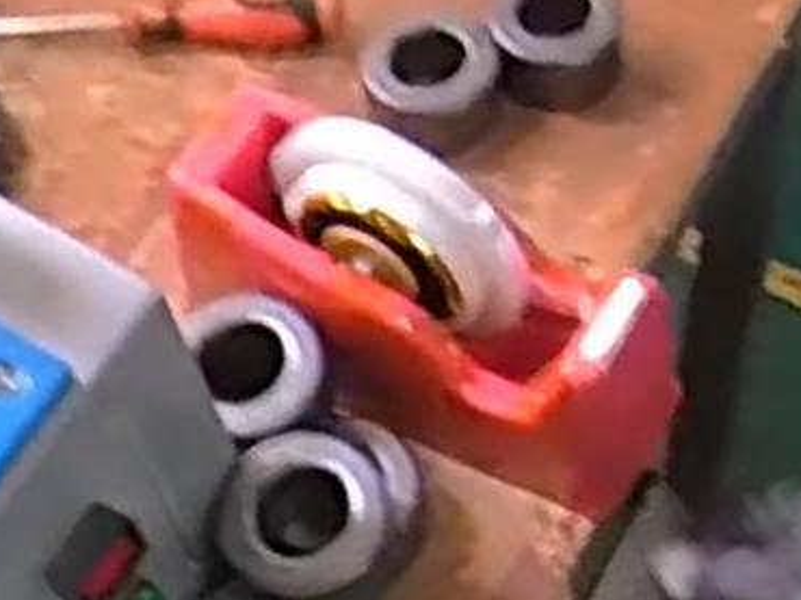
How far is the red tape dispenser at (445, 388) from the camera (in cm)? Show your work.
Endpoints: (171, 165), (669, 433)
Actual size ≈ 21.9 cm
Size in pixels = √((669 - 171)² + (433 - 165)²) = 566 px
Focal length ≈ 1630 px
Depth = focal length · actual size / size in pixels = 1630 · 21.9 / 566 = 63.1 cm
